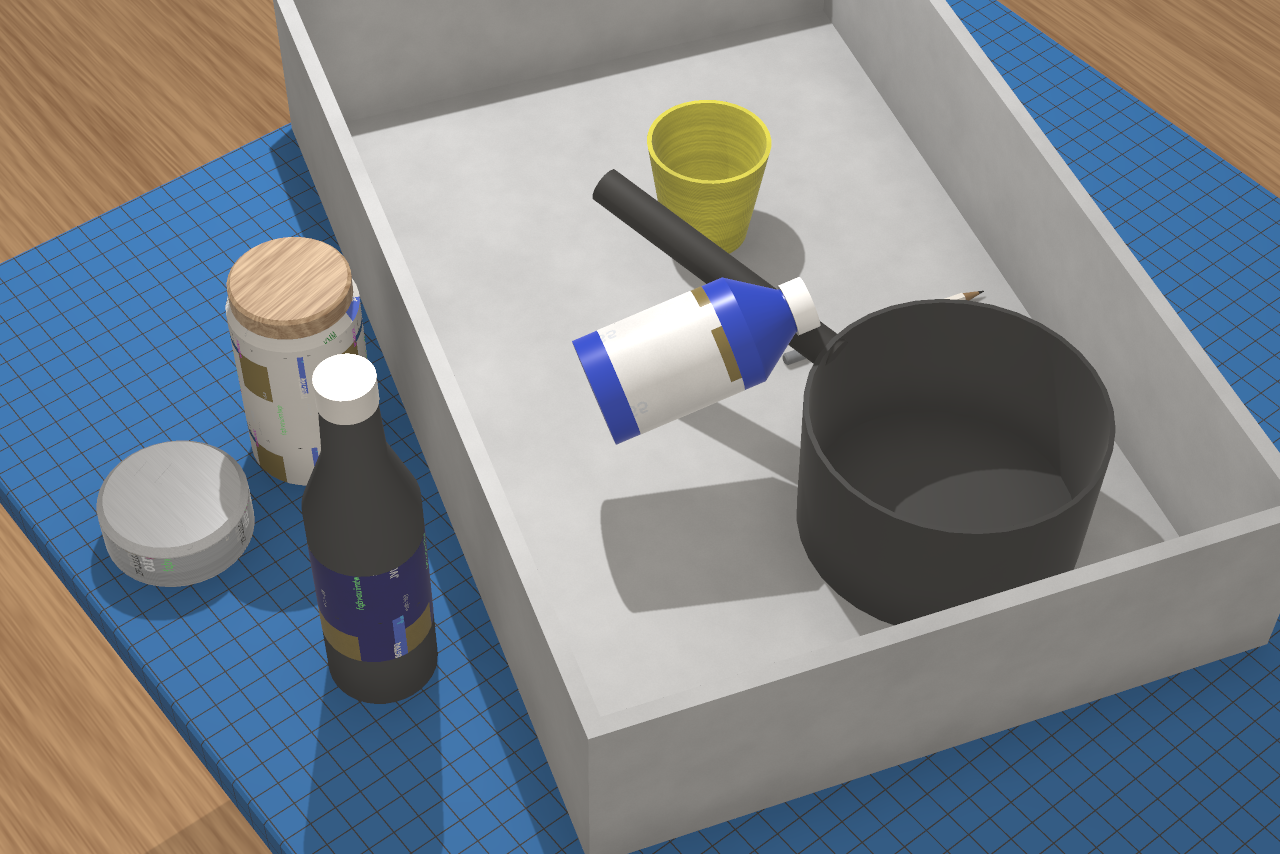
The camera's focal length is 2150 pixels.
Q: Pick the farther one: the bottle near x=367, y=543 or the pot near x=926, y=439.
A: Probably the pot.
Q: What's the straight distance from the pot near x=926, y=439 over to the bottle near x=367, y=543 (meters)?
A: Around 0.38 m.
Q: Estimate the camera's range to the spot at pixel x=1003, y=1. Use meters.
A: That's 2.64 m.
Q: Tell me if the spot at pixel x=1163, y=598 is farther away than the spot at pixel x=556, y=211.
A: No
